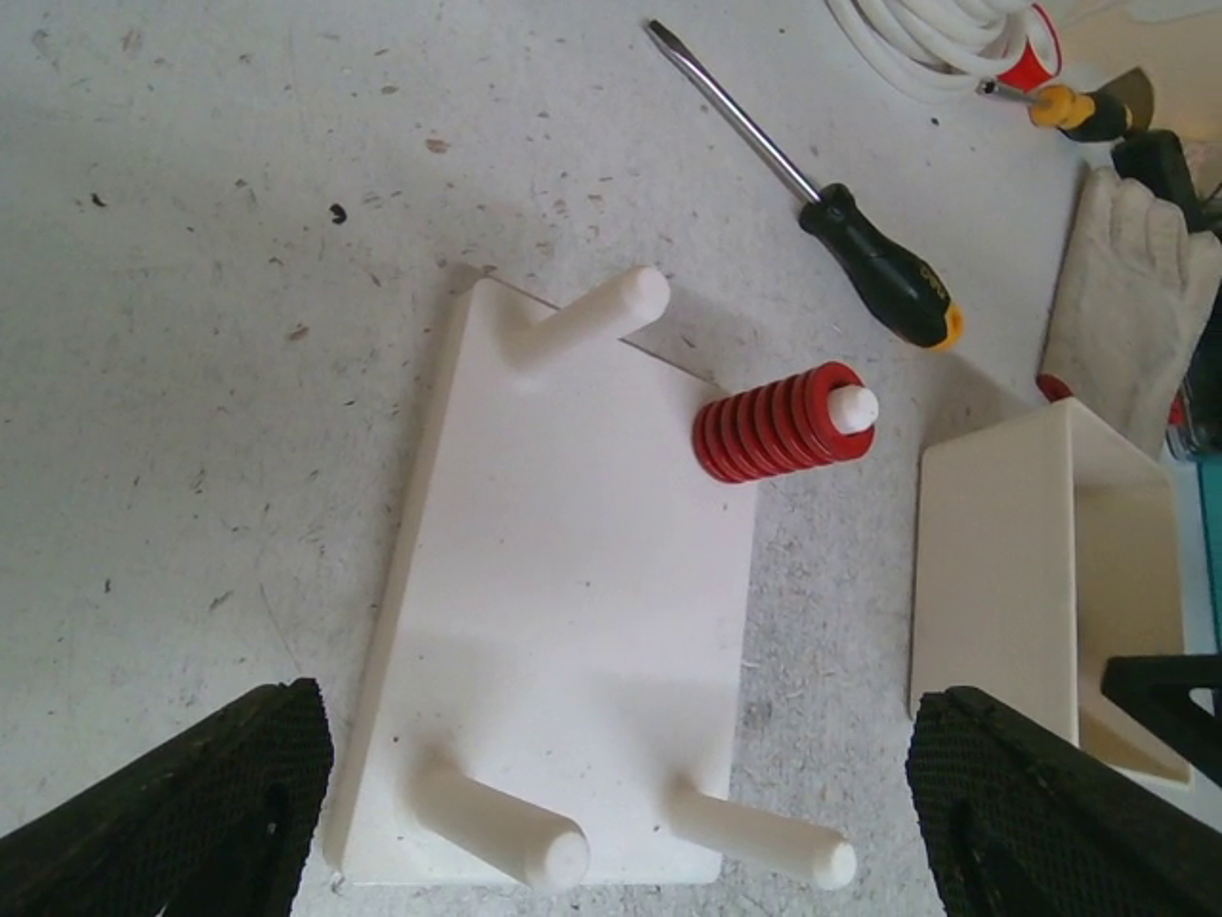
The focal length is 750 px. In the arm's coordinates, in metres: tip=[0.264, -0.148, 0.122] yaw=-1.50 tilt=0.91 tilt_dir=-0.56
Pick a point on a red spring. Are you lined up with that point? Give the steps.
Red spring: pixel (770, 430)
Going straight down, the gripper lands at: (361, 693)
Gap right in the image ≈ 0.104 m
Gap up in the image ≈ 0.075 m
Image right, in the arm's axes = (cos(yaw), sin(yaw)) = (cos(-1.50), sin(-1.50)) = (0.071, -0.997)
Image up, in the arm's axes = (-sin(yaw), cos(yaw)) = (0.997, 0.071)
Move = gap right · image right + gap up · image up = 0.104 · (0.071, -0.997) + 0.075 · (0.997, 0.071) = (0.082, -0.098) m
Goal = tip + move = (0.264, -0.148) + (0.082, -0.098) = (0.346, -0.246) m
Distance to move = √(0.082² + (-0.098)²) = 0.128 m
Lined up (within 0.02 m)? 0.128 ≥ 0.02, so no
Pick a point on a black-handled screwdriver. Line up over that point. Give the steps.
Black-handled screwdriver: pixel (902, 291)
Going straight down, the gripper lands at: (361, 693)
Gap right in the image ≈ 0.221 m
Gap up in the image ≈ 0.168 m
Image right, in the arm's axes = (cos(yaw), sin(yaw)) = (cos(-1.50), sin(-1.50)) = (0.071, -0.997)
Image up, in the arm's axes = (-sin(yaw), cos(yaw)) = (0.997, 0.071)
Move = gap right · image right + gap up · image up = 0.221 · (0.071, -0.997) + 0.168 · (0.997, 0.071) = (0.183, -0.208) m
Goal = tip + move = (0.264, -0.148) + (0.183, -0.208) = (0.447, -0.356) m
Distance to move = √(0.183² + (-0.208)²) = 0.277 m
Lined up to begin with (within 0.02 m)? 0.277 ≥ 0.02, so no
